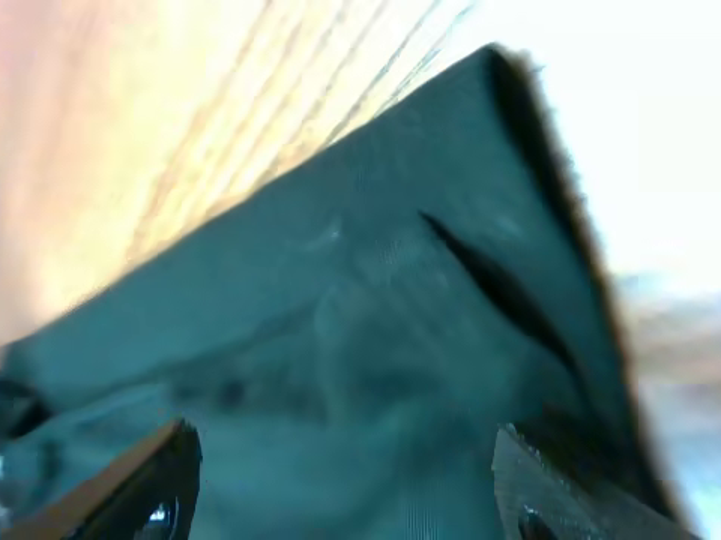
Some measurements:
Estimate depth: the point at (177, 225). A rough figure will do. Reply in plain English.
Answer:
The point at (177, 225) sits about 21 cm away.
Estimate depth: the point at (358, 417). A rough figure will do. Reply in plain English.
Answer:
The point at (358, 417) sits about 15 cm away.
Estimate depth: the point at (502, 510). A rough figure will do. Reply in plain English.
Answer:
The point at (502, 510) sits about 9 cm away.
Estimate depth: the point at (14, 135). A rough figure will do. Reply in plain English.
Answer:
The point at (14, 135) sits about 33 cm away.
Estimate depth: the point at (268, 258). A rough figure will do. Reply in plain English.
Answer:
The point at (268, 258) sits about 17 cm away.
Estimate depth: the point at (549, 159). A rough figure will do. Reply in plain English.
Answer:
The point at (549, 159) sits about 11 cm away.
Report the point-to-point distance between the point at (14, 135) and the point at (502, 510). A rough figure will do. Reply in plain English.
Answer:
About 39 cm apart.
